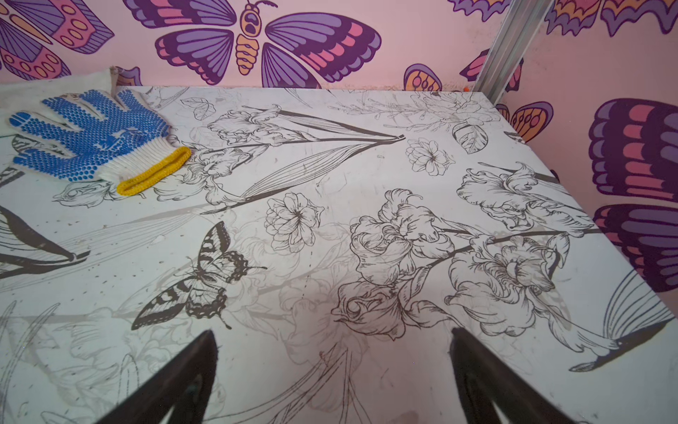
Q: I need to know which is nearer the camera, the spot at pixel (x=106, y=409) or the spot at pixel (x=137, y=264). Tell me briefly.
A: The spot at pixel (x=106, y=409), it seems.
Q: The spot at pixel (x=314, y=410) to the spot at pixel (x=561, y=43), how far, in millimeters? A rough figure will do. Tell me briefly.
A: Best guess: 466 mm.
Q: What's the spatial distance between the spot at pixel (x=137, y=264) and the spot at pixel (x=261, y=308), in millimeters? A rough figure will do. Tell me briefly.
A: Around 109 mm.
